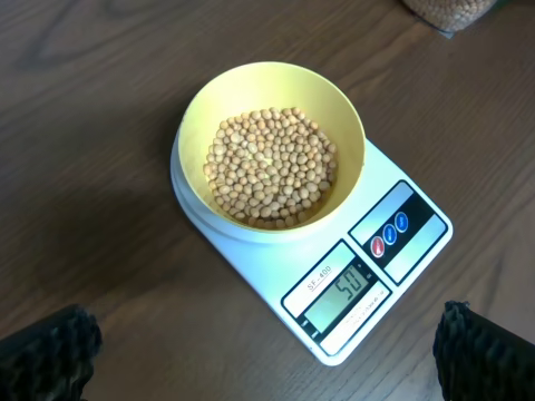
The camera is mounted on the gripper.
Prompt: By how much, and which way, is the display located at (350, 284) off to the side of the gripper?
Response: right: 2.4 inches

Prompt: I need to point straight at the bowl located at (261, 85). How much left/right, how much up/down?
Response: left: 0.3 inches; up: 1.3 inches

Prompt: How far should the end effector advance along its axis to be level with the bowl located at (261, 85)?
Response: 8.2 inches

